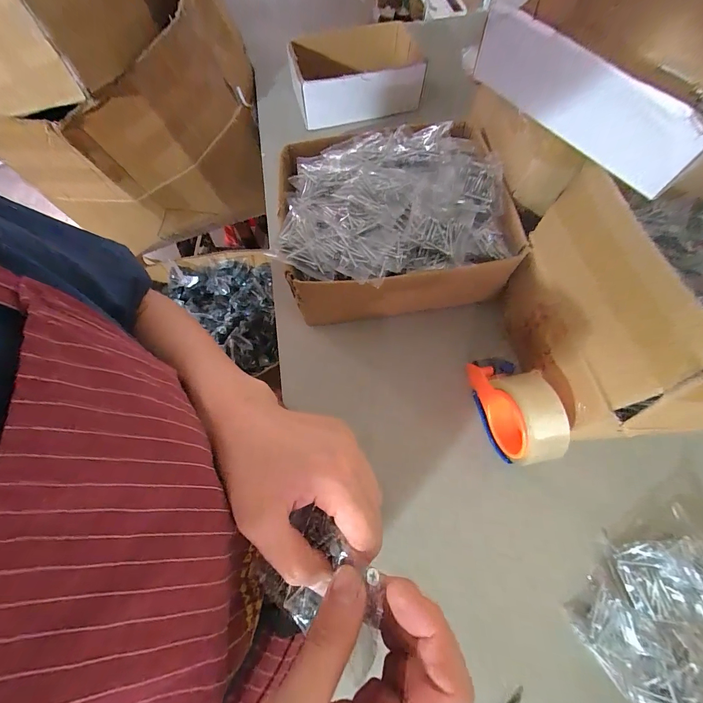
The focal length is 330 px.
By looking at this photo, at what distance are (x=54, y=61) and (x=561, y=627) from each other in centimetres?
96.1

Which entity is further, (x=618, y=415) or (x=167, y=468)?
(x=618, y=415)

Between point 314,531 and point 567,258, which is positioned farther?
point 567,258

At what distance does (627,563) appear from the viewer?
0.379 m

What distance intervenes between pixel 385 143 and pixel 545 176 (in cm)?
21.9

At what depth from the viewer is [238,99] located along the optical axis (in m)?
0.715

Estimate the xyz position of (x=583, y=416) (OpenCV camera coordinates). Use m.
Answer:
(0.255, 0.071, 0.376)

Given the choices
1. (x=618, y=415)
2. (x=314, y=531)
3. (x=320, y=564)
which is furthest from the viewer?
(x=618, y=415)

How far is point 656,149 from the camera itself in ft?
0.886

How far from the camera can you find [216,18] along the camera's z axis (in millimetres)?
728

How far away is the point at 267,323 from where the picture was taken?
1.127 meters

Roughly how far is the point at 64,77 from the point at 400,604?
2.461 ft

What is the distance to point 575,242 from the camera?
0.373 meters

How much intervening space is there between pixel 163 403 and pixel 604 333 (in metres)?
0.389

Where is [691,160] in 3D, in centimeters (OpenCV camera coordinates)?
(26.0, -14.7, 26.2)

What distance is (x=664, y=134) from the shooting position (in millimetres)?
260

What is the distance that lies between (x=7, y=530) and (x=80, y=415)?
1.92 inches

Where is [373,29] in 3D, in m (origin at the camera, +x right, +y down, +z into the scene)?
(0.047, -0.741, 0.763)

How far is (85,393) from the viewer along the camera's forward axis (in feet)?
0.518

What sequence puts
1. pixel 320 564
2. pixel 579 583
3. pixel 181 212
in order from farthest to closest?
pixel 181 212 → pixel 579 583 → pixel 320 564

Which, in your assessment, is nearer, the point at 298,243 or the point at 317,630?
the point at 317,630

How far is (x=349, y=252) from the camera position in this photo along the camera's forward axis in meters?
0.415

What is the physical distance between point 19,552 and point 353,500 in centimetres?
14.6
